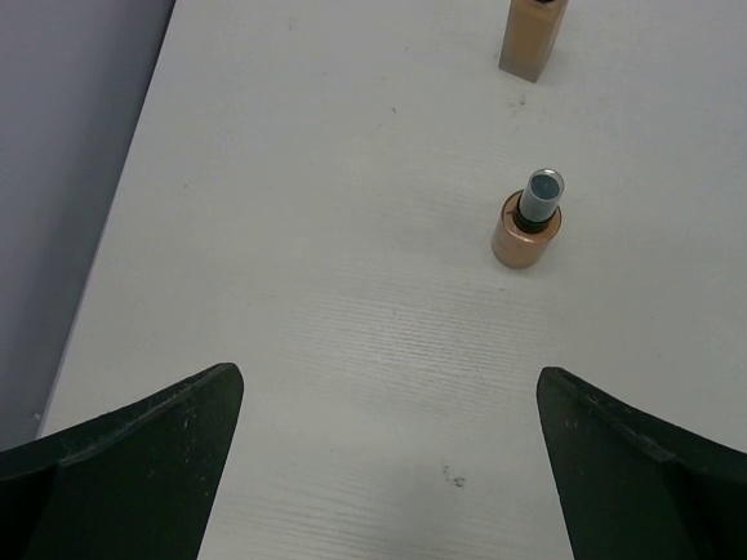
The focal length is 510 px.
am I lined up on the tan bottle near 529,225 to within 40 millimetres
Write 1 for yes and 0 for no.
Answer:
0
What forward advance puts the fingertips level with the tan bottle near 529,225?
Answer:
around 140 millimetres
